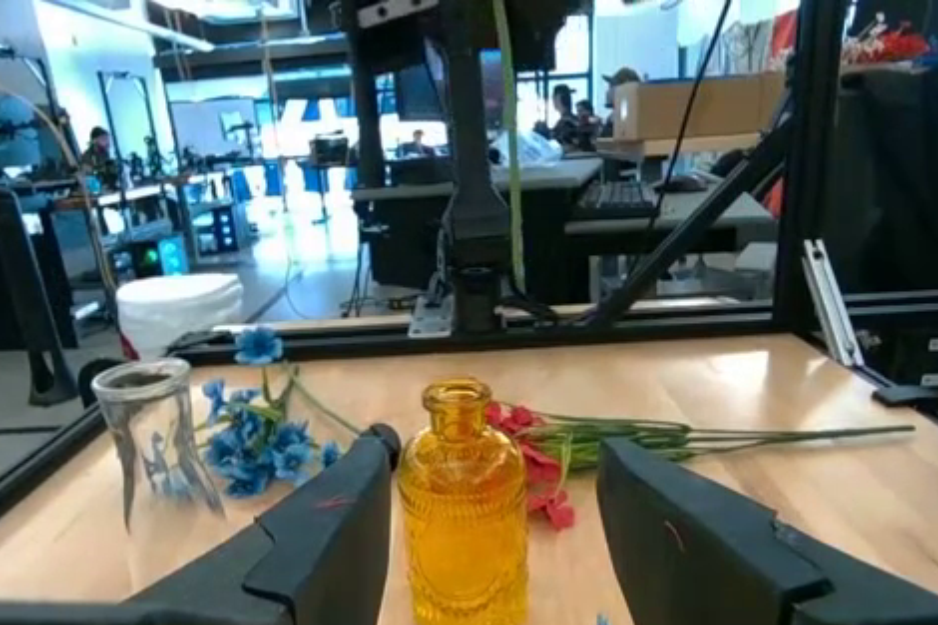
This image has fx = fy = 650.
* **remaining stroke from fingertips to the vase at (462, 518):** 168 millimetres
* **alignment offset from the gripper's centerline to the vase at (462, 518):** left 1 millimetre, down 118 millimetres
